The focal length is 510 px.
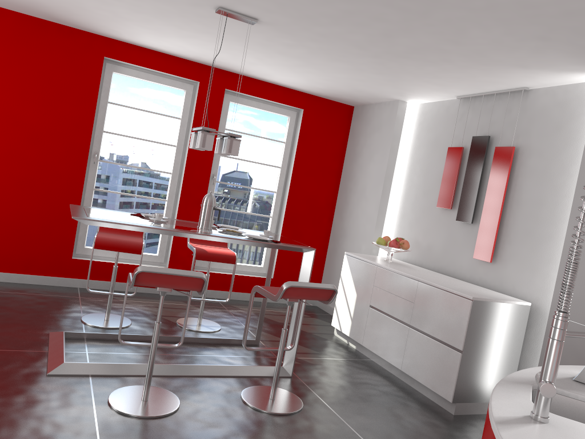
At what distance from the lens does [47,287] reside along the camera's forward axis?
510 cm

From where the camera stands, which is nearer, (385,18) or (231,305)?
(385,18)

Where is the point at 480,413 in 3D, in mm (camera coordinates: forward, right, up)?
(3809, 1411, -1458)

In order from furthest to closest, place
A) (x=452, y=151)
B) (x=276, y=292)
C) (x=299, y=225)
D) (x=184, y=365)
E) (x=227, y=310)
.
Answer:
(x=299, y=225), (x=227, y=310), (x=452, y=151), (x=184, y=365), (x=276, y=292)

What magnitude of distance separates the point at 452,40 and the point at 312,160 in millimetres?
2995

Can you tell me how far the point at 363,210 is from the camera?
5.92 m

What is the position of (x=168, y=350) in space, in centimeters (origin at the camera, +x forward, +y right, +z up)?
(396, -97, -102)

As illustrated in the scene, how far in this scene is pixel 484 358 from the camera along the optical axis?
3.76m

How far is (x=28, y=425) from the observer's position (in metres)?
2.54

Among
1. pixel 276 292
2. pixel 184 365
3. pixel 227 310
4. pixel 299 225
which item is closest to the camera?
pixel 276 292

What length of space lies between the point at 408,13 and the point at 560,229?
6.61 ft

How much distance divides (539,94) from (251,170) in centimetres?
321

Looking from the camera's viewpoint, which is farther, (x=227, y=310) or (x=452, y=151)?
(x=227, y=310)

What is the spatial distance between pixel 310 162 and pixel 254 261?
1.41 meters

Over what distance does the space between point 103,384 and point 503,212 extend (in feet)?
11.1

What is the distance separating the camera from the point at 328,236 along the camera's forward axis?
6515mm

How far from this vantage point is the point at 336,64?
4.62 m

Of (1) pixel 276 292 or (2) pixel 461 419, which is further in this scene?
(2) pixel 461 419

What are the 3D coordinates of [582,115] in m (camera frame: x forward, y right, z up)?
(3.81, 2.18, 0.78)

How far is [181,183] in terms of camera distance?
224 inches

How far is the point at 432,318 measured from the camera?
3970 millimetres

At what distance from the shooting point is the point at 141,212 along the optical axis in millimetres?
5631

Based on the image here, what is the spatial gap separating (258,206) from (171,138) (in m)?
1.30
